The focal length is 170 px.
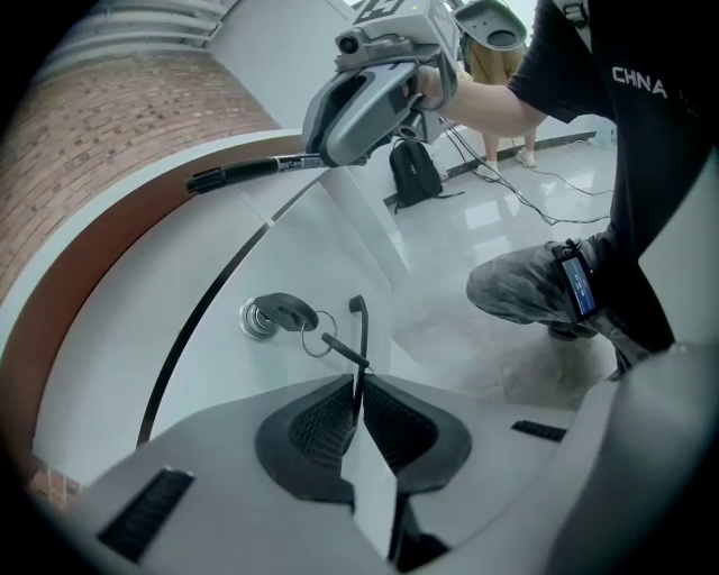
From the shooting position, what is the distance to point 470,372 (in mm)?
476

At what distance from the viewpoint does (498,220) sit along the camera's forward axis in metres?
0.782

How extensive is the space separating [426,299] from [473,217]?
0.662 metres

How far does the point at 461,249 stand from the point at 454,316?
0.406 m

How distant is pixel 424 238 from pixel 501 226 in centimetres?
47.4

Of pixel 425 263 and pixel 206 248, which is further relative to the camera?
pixel 425 263

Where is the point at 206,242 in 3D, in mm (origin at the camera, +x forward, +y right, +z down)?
(131, -151, -46)

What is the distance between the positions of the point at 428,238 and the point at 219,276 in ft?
3.638

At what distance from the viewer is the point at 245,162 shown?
7.1 centimetres

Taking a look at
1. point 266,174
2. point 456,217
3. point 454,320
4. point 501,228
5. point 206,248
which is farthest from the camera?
point 456,217

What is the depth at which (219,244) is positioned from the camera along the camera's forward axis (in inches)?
5.65

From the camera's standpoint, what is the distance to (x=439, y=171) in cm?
127.2

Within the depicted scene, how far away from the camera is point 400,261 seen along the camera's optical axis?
89.1cm

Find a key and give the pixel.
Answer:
[282, 311]

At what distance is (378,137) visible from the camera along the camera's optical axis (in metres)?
0.094

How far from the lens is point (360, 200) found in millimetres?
670

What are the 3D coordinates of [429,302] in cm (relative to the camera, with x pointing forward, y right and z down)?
(74.4, 32.2, 6.6)

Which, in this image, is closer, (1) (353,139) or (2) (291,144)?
(1) (353,139)
